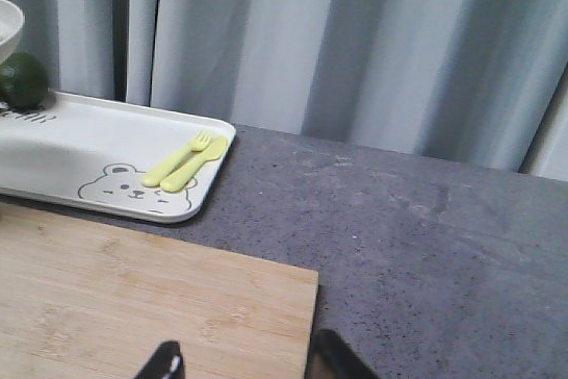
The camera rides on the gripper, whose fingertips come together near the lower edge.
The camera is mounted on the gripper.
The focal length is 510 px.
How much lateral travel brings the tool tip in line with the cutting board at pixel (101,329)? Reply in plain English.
Just about 0.099m left.
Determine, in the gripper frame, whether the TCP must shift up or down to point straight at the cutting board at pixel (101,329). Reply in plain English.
Move the gripper down.
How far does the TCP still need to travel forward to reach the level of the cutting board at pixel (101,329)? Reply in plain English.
It's 0.200m.
